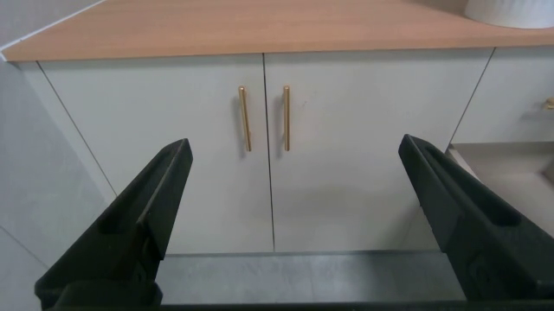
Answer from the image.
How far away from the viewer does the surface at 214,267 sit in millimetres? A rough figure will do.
990 millimetres.
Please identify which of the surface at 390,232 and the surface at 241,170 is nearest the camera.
The surface at 241,170.
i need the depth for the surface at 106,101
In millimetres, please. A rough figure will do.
523 millimetres.
